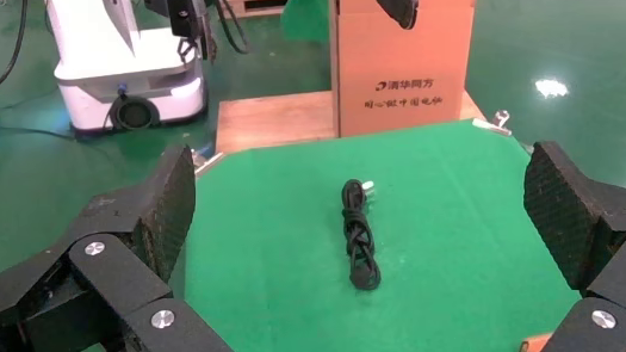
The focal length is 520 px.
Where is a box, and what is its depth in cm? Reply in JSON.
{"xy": [398, 68], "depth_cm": 150.9}
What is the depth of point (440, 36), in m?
1.463
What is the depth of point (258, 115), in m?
2.164
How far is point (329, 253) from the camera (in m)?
0.747
